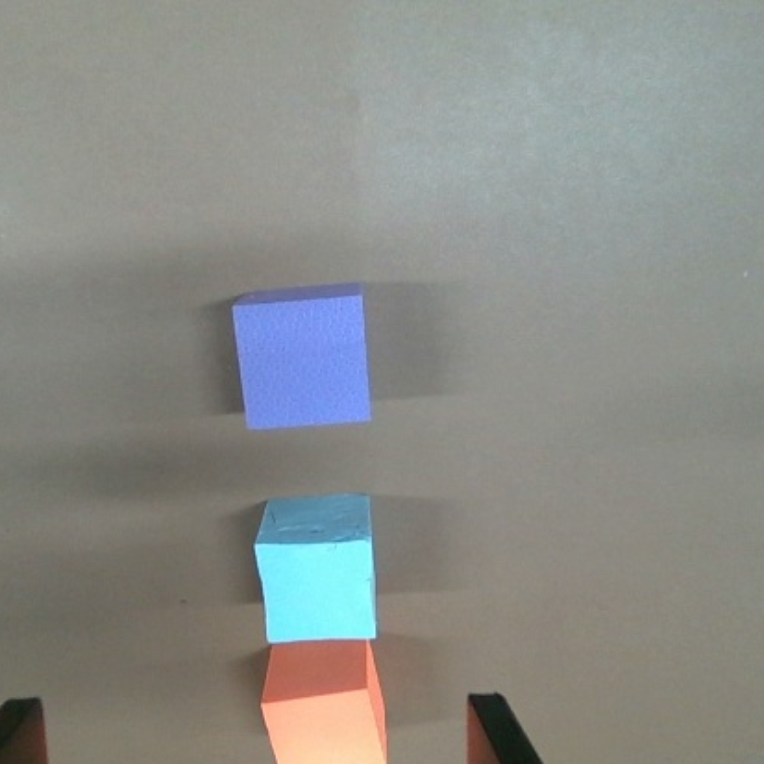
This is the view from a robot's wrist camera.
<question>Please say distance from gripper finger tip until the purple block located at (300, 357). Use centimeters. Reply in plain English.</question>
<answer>Distance from the fingertips to the purple block located at (300, 357): 19.6 centimeters.</answer>
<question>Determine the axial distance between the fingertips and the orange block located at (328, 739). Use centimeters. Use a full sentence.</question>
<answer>The approach-axis offset between the TCP and the orange block located at (328, 739) is 22.7 centimeters.</answer>
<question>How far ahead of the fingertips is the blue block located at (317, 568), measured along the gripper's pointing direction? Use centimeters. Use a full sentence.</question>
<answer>Along the tool axis, the blue block located at (317, 568) sits beyond the tool tip by 20.6 centimeters.</answer>
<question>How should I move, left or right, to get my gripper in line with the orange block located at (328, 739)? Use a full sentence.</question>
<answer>The orange block located at (328, 739) is positioned to the gripper's right.</answer>
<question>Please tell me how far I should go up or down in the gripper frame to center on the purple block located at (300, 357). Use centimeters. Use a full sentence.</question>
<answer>For the arm to point straight at the purple block located at (300, 357), its up/down shift in the tool frame is 8.1 centimeters up.</answer>
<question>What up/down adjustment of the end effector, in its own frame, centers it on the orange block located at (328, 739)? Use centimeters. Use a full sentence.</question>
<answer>The up/down offset of the orange block located at (328, 739) from the tool axis, in gripper coordinates, is 13.3 centimeters down.</answer>
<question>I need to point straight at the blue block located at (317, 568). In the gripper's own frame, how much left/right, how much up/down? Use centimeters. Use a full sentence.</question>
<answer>To center the blue block located at (317, 568) on the tool axis, the gripper moves 1.9 centimeters to the right and 2.7 centimeters down.</answer>
